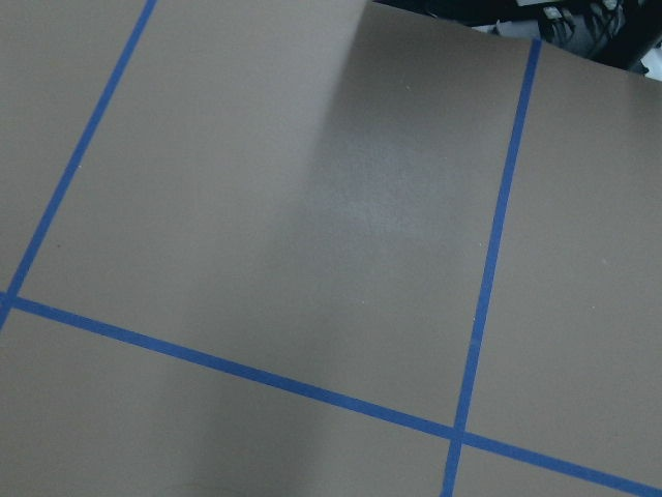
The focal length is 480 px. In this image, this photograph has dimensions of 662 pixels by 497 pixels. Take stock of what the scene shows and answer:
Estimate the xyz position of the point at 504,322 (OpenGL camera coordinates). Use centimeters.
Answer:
(15.5, -6.8, -42.8)

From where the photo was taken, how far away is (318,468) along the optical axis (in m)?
0.39

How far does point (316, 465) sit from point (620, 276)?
0.33 meters

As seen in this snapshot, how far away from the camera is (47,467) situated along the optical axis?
0.38 meters

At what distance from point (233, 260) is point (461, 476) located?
0.27m

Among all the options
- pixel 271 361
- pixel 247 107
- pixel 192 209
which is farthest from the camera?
pixel 247 107

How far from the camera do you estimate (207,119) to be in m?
0.47

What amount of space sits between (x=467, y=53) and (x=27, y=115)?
1.469 feet

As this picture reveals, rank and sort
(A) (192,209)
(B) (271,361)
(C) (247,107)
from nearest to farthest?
(B) (271,361) → (A) (192,209) → (C) (247,107)

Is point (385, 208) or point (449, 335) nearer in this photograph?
point (449, 335)

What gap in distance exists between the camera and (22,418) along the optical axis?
15.27 inches

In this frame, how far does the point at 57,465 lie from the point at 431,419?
306 mm

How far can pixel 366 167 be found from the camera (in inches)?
18.25

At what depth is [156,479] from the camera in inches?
14.99

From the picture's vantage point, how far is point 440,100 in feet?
1.60

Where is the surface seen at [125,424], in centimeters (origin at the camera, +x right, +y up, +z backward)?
(-16.9, -14.5, -39.1)

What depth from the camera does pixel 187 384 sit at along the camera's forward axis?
1.317 feet

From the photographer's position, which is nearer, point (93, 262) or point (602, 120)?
point (93, 262)

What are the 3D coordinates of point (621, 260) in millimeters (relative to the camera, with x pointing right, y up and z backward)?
(274, -13, -450)

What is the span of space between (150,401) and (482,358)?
0.28 metres

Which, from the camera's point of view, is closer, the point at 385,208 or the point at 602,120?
the point at 385,208

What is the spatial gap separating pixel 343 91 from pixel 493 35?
17.8cm

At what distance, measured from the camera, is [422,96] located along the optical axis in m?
0.49
